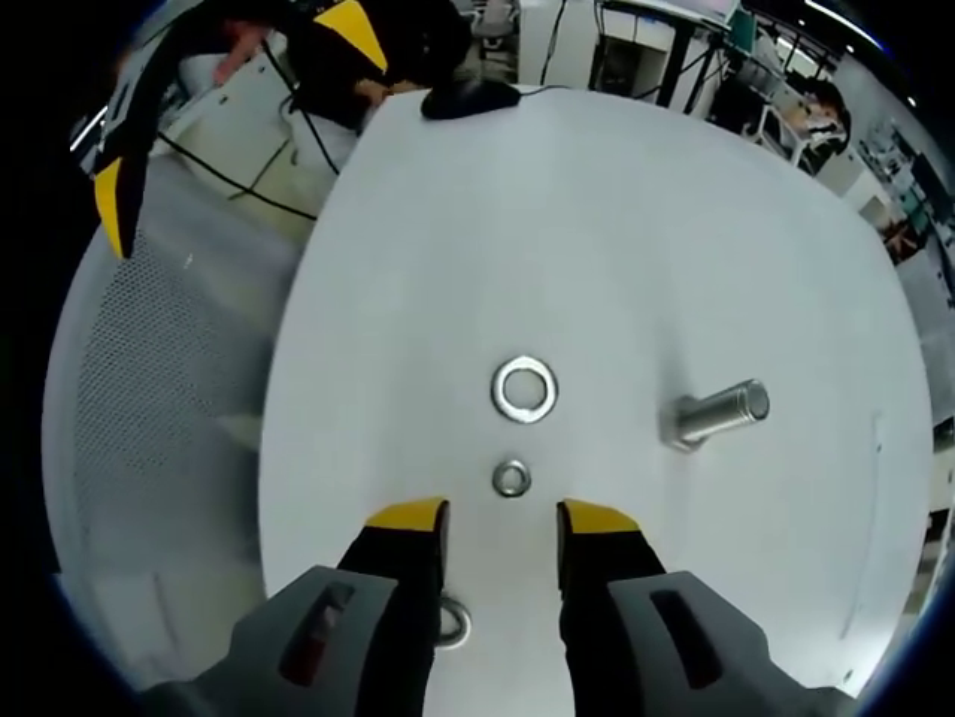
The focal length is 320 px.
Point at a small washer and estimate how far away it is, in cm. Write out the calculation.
Pixel: (525, 417)
Endpoints: (500, 366), (547, 413)
Size in pixels = √((547 − 500)² + (413 − 366)²) = 66 px
Physical size ≈ 3.4 cm
Distance from the camera = focal length × physical size ÷ size in pixels = 320 × 3.4 ÷ 66 = 16.5 cm
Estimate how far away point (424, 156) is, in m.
0.231
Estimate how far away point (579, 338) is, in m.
0.172
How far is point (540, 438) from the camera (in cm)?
15.5
